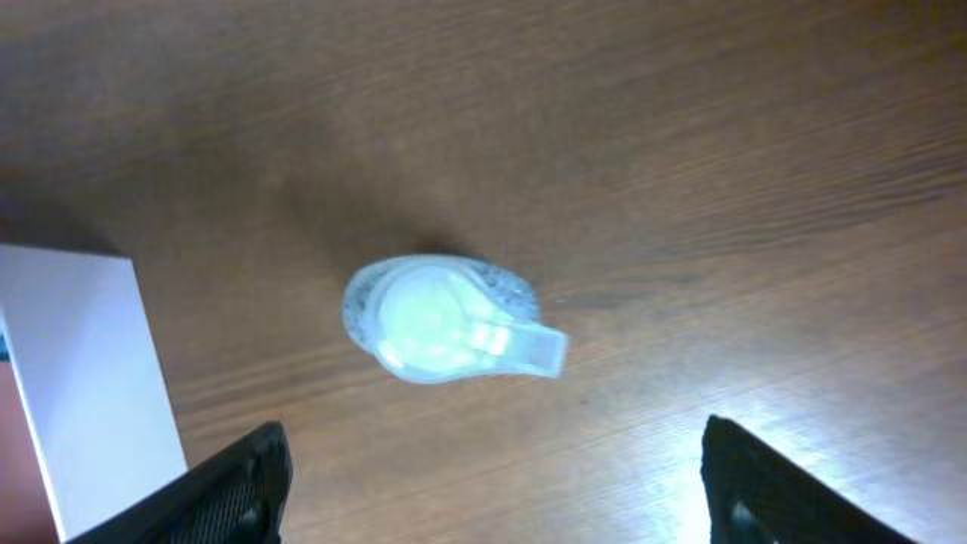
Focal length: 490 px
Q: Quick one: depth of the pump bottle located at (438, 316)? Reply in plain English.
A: Along the camera's viewing axis, the pump bottle located at (438, 316) is 7.4in out.
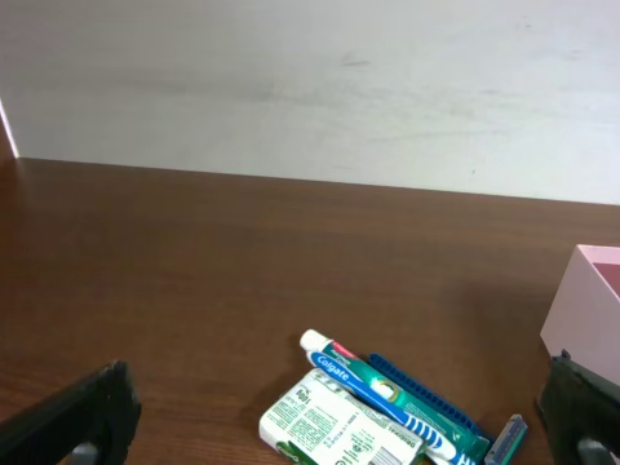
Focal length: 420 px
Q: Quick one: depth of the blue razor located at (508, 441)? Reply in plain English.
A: Along the camera's viewing axis, the blue razor located at (508, 441) is 10.3in out.
